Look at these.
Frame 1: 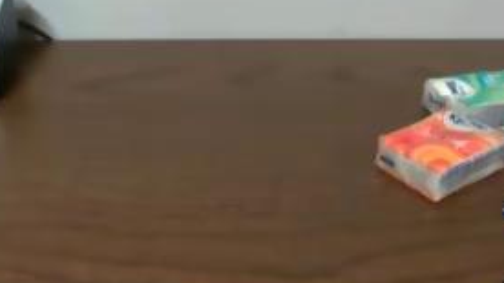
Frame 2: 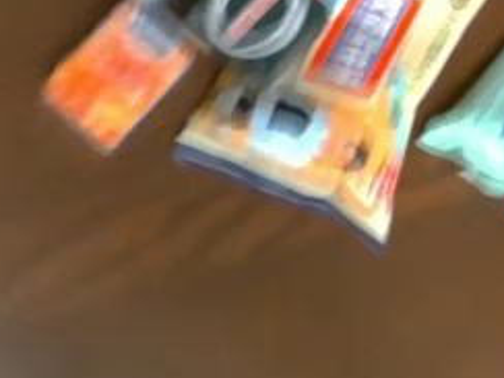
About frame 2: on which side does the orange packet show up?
Left
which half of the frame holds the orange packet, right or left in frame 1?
Right
